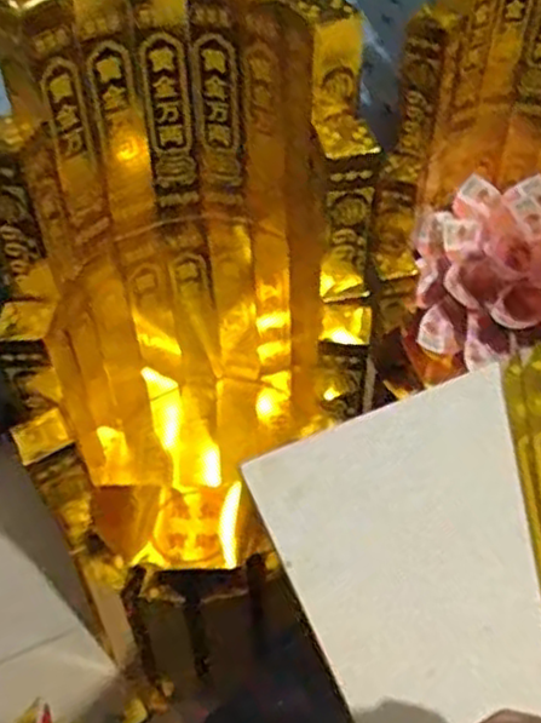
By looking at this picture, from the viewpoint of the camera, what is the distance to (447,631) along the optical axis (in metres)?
0.458

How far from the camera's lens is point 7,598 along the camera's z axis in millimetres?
1050

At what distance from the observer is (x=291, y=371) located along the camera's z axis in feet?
3.034

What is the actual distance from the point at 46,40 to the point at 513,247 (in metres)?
0.518

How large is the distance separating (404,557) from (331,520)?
49 millimetres

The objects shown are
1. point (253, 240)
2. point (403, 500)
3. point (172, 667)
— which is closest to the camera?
point (403, 500)

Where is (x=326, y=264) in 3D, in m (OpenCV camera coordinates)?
(0.046, -0.081, 0.675)

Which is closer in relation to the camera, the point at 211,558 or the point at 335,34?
the point at 335,34

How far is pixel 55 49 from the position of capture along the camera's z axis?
0.585 m

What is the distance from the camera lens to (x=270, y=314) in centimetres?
89.6

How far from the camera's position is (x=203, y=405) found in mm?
930

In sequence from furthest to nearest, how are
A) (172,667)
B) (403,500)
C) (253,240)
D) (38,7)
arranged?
(172,667)
(253,240)
(38,7)
(403,500)

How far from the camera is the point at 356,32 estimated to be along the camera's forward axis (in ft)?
1.841

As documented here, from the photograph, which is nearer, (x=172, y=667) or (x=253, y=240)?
(x=253, y=240)

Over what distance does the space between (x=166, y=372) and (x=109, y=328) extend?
0.368 feet

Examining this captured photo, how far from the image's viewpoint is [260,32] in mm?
601

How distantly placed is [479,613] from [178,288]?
1.548 ft

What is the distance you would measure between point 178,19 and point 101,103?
0.089m

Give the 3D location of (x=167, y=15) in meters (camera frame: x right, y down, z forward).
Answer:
(-0.080, -0.264, 0.604)

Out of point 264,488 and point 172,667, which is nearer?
point 264,488

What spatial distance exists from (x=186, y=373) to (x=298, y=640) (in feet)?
0.981

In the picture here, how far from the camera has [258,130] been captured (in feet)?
2.194

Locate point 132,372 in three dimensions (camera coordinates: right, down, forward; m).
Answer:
(-0.145, 0.008, 0.902)
